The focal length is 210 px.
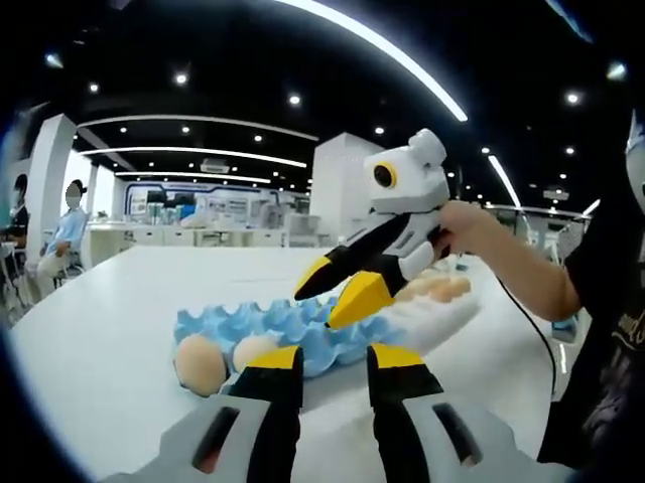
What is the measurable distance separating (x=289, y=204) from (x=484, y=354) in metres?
5.874

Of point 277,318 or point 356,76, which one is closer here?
point 277,318

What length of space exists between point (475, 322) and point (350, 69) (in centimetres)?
297.3

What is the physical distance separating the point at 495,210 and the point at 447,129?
3.446m

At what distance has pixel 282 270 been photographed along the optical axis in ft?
2.065

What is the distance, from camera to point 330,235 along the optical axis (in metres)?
3.671

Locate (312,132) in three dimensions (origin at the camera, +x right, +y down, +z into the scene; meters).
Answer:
(-0.348, -2.276, 3.828)

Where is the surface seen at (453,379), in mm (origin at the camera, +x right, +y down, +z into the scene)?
(127, 139, 163)

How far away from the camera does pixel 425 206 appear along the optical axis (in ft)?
0.598

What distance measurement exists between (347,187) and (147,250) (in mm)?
3281

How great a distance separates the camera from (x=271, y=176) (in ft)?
18.499

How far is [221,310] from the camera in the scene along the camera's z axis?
0.234m

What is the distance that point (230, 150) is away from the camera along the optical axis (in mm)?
4375

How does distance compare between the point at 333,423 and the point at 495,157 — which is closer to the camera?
the point at 333,423

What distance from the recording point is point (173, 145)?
12.134ft

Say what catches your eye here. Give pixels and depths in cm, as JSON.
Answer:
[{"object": "white tray", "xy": [443, 312], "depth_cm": 28.1}]

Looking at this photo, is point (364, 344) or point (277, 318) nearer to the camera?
point (364, 344)

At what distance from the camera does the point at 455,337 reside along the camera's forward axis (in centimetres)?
25.4
